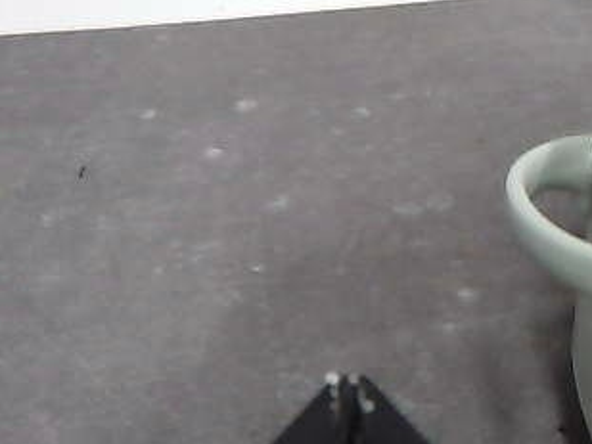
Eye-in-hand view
what is the distance from camera to the spot at pixel [179, 173] minus the distance to the spot at pixel [529, 345]
In centimeters, please. Roughly is fine. ~16 cm
